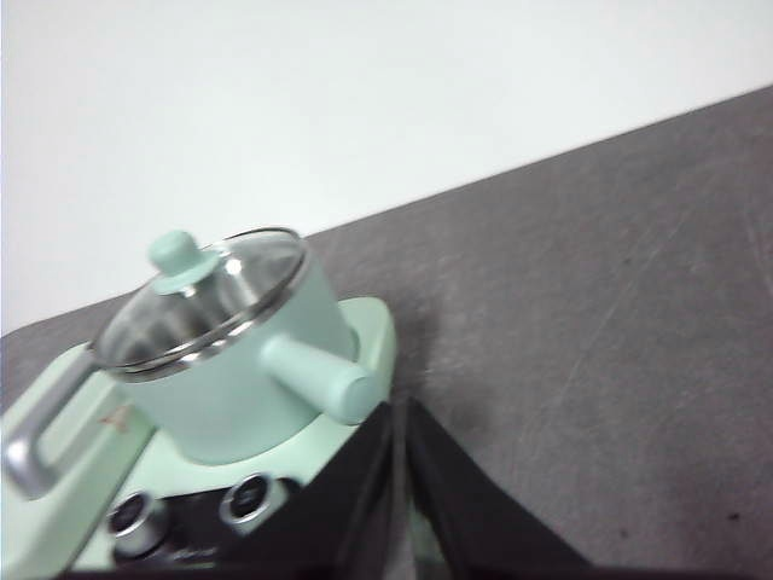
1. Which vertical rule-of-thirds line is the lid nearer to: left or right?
left
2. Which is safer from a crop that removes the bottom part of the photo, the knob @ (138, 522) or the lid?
the lid
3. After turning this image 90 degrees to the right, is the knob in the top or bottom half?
top
